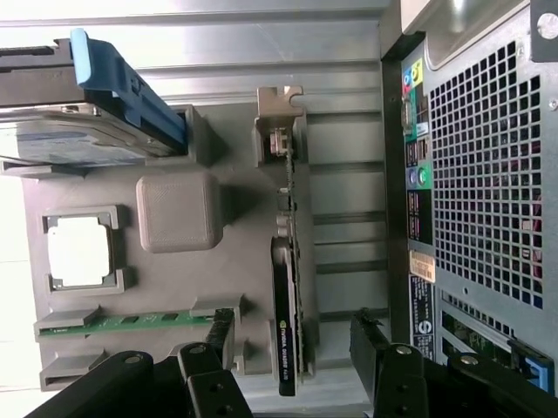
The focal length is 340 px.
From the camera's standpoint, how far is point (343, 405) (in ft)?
0.921

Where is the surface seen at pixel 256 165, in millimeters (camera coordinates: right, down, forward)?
(-16, -37, 264)

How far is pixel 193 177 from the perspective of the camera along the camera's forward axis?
12.4 centimetres

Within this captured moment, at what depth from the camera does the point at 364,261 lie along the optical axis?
27.6cm

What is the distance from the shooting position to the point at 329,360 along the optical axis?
27.9 cm

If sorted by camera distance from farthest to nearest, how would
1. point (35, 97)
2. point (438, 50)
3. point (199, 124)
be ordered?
point (199, 124), point (438, 50), point (35, 97)

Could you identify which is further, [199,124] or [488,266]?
[199,124]

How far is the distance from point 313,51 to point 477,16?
122 mm

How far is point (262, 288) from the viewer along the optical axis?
0.269 m

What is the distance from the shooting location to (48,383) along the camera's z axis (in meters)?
0.243

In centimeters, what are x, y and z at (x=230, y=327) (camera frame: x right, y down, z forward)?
(-1.8, 4.4, 13.2)

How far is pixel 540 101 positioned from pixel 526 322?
0.090 metres

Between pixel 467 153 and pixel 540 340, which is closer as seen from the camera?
pixel 540 340

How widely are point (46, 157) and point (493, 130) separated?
9.43 inches

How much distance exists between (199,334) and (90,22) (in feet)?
0.842

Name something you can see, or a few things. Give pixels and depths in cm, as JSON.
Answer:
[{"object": "gpu", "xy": [288, 295], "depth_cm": 19.2}, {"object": "holder tray", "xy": [174, 292], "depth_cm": 26.6}]

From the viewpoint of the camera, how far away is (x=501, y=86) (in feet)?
0.499

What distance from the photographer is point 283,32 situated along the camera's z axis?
26.5cm
